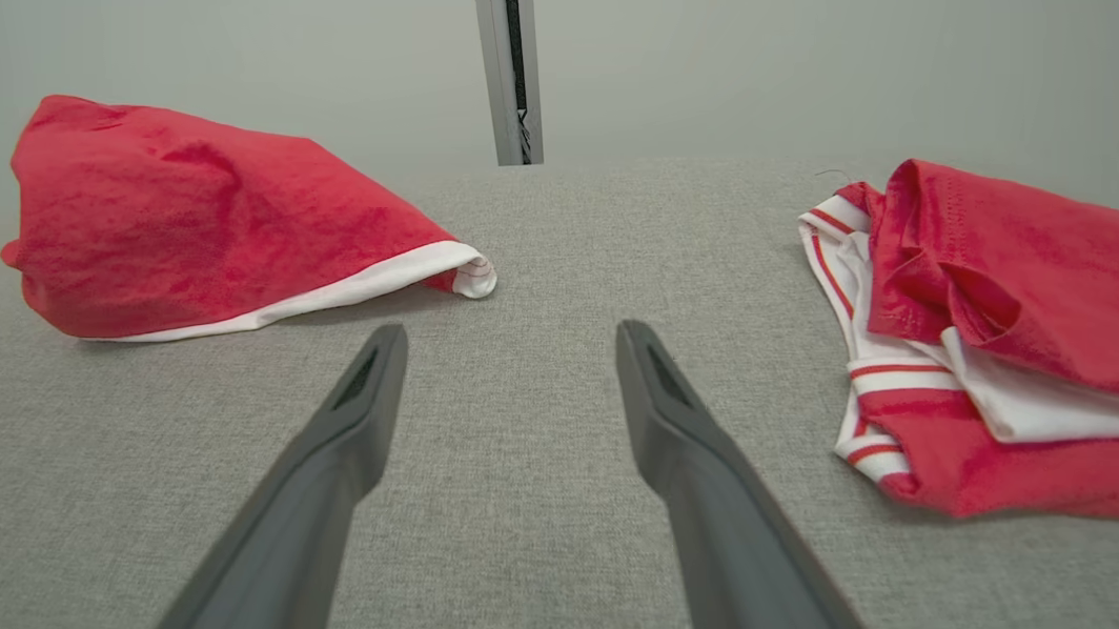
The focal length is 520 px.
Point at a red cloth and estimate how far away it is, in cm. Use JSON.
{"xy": [1021, 264], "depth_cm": 19.8}
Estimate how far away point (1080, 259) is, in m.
0.193
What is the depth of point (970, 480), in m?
0.156
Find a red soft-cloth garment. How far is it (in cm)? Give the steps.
Location: (207, 230)
Edge pixels: (21, 210), (494, 270)
Span in pixels = √((494 − 21)² + (270 − 210)²) = 477 px
Physical span ≈ 21.0 cm
Distance from the camera = focal length × physical span / span in pixels = 520 × 21.0 / 477 = 22.9 cm
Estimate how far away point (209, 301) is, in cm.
25.7
